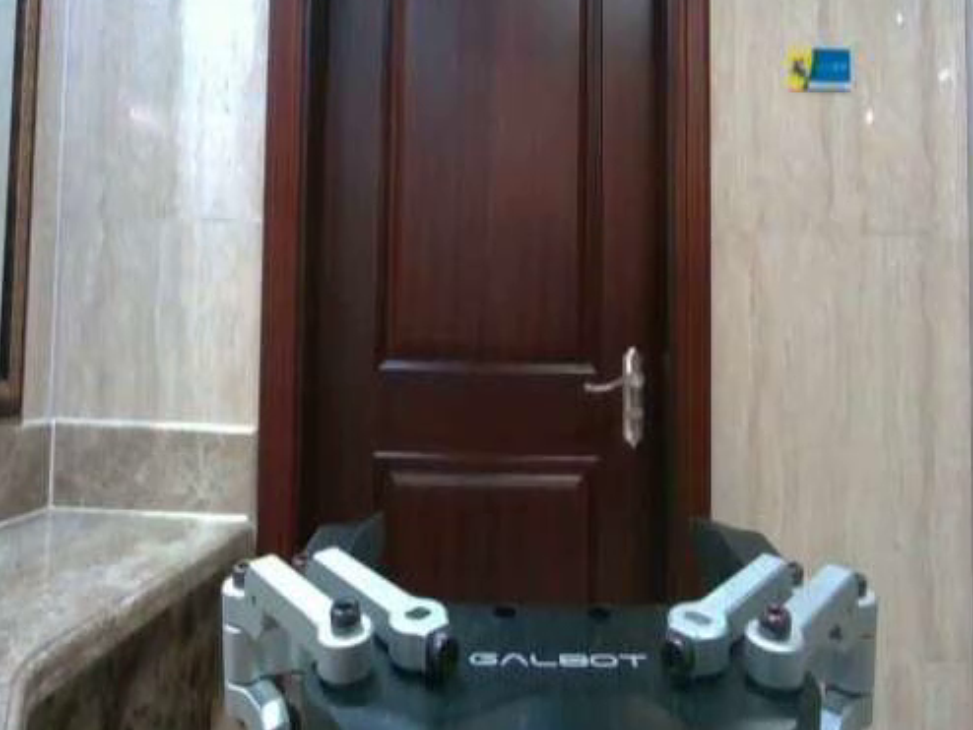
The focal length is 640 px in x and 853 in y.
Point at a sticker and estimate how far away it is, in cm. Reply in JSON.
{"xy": [818, 67], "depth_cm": 121.3}
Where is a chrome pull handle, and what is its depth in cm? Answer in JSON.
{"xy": [629, 382], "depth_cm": 124.3}
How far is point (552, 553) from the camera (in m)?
1.240
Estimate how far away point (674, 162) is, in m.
1.186
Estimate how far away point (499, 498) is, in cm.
124.2
